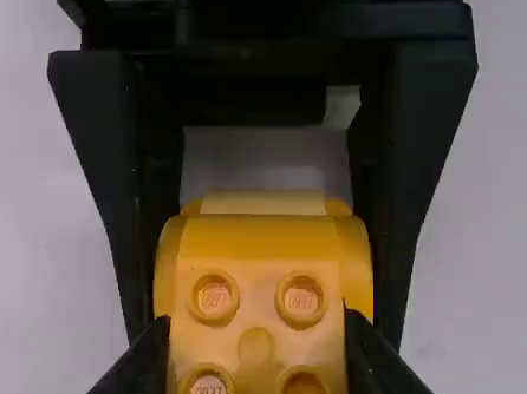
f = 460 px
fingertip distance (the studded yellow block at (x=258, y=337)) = 0.5 in
